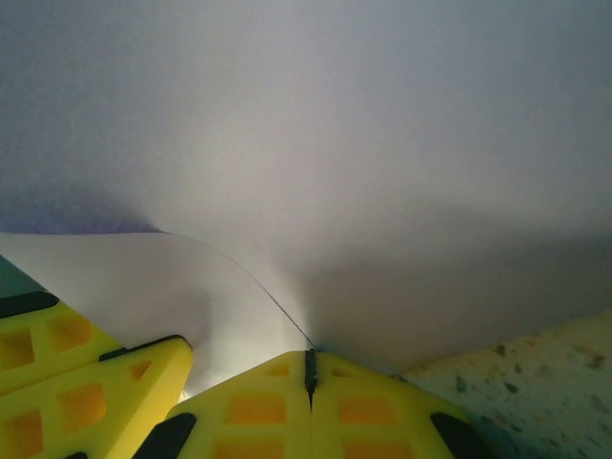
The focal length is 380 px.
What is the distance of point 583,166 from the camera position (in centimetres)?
4.1

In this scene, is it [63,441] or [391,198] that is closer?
[391,198]

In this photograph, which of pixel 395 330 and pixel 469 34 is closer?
pixel 469 34

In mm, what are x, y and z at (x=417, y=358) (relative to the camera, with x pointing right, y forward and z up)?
(21, 70, -24)

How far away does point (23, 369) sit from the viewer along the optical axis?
0.301 ft

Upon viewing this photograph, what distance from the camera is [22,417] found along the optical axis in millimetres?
85

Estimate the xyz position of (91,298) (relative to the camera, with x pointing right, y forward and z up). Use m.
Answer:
(-0.055, 0.096, -0.018)

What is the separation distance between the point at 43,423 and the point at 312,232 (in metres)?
0.08

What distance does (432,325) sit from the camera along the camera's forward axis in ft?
0.21

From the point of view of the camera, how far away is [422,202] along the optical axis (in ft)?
0.18

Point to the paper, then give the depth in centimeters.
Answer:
(316, 123), 6.4 centimeters

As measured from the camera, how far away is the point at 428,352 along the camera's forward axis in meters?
0.07

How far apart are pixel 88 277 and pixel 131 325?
18 mm

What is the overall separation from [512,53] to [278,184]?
4.5cm

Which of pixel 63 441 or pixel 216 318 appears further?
pixel 216 318

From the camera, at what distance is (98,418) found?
9.6cm

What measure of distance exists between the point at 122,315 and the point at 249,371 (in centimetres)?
4.4

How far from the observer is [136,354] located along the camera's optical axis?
0.10 meters
